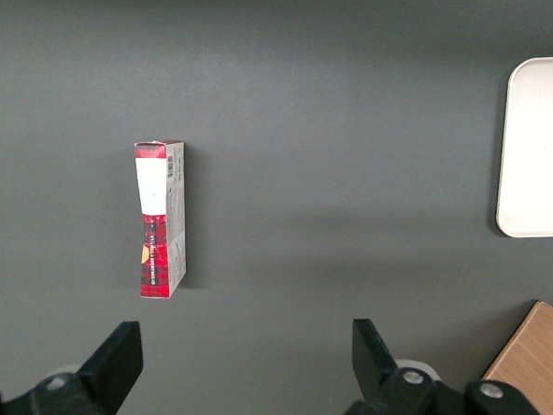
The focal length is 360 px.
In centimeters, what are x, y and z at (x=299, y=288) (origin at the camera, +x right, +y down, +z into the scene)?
(3.5, 12.6, 56.5)

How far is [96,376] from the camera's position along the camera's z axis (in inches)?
4.11

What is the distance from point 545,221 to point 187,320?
0.57 meters

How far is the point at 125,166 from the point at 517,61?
1.894 feet

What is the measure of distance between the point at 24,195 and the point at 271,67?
15.96 inches

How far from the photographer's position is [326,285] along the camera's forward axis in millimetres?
565

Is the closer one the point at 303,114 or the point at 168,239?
the point at 168,239

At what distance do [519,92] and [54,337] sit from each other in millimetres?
794

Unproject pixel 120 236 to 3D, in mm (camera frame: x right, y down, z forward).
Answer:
(-236, 43, 542)

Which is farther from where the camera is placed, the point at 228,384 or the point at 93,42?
the point at 228,384

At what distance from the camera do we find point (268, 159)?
0.53m

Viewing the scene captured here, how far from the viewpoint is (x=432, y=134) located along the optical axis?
1.727ft

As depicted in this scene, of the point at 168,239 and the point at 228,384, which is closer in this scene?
the point at 168,239

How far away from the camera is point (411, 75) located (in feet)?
1.68

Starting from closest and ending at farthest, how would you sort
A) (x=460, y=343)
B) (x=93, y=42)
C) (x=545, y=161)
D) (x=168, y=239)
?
(x=168, y=239) < (x=93, y=42) < (x=545, y=161) < (x=460, y=343)

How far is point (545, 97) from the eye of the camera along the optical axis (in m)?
0.52

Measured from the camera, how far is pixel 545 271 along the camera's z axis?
57.2 cm

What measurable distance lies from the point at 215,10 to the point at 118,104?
0.612ft

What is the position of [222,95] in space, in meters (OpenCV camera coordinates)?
(-0.076, -0.157, 0.509)

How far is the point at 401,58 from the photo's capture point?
1.660 ft

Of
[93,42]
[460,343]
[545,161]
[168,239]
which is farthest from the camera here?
[460,343]

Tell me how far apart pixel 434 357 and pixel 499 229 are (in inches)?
9.33

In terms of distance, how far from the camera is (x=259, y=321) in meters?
0.57
